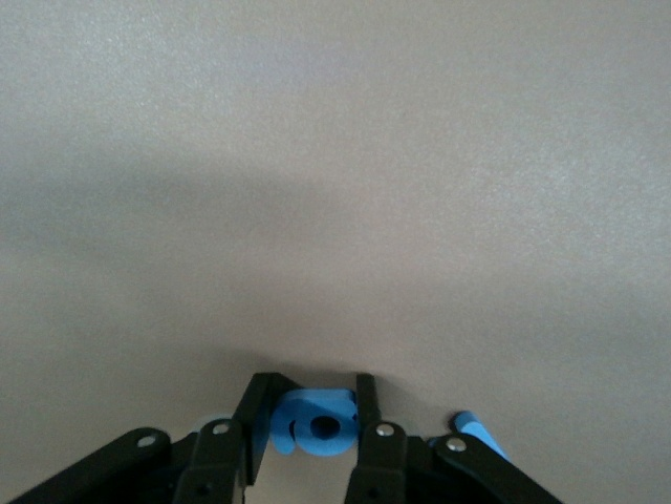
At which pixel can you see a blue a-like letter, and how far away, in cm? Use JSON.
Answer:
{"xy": [316, 425], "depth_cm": 14.7}

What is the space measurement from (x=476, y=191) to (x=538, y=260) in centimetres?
3.4

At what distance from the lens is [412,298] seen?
5.91 inches

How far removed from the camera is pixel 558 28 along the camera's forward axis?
0.135m

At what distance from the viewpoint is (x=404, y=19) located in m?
0.136

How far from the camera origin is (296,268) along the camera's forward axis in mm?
150

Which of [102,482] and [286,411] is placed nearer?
[102,482]

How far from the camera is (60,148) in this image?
14.7cm

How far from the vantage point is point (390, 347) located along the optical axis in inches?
6.04

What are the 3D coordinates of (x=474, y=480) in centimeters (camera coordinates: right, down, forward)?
(3.2, 5.3, 9.5)

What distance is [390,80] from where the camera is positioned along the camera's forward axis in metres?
0.139

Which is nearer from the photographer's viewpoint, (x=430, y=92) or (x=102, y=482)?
(x=102, y=482)

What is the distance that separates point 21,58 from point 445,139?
152 mm

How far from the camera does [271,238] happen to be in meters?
0.149

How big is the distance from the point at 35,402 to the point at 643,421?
0.239m

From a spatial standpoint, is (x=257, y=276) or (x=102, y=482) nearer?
(x=102, y=482)

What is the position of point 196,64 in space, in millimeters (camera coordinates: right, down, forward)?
(-50, -67, 141)
